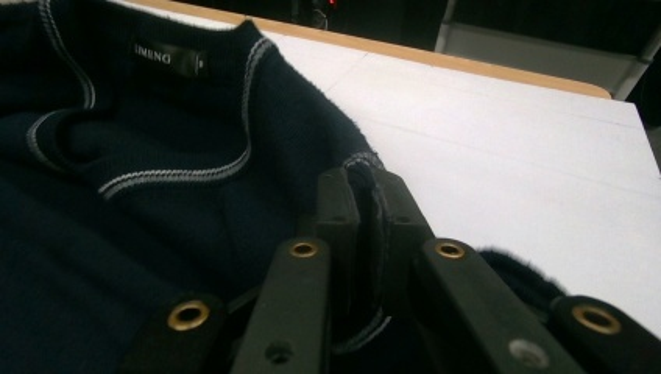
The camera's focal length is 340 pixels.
depth check: the point at x=337, y=16 beyond the point at x=460, y=183? Answer yes or no. yes
depth check: the point at x=547, y=139 beyond the point at x=42, y=151? Answer yes or no. yes
depth check: the point at x=392, y=19 beyond the point at x=413, y=89? Answer yes or no. yes
How far would I have to move to get from the point at x=337, y=16 to the point at x=392, y=19 in a straight line? Report lengths in centimeters. Tell me briefly. Close to 42.5 cm.
What depth does the camera see the point at x=438, y=200 at? Report lengths in centimeters. Tell me briefly. It's 22.8 cm away.
Say how far the point at x=460, y=183 is from the point at x=42, y=151. Report lengths in centimeters. Tell me briefly. Roughly 26.9 cm in a straight line.
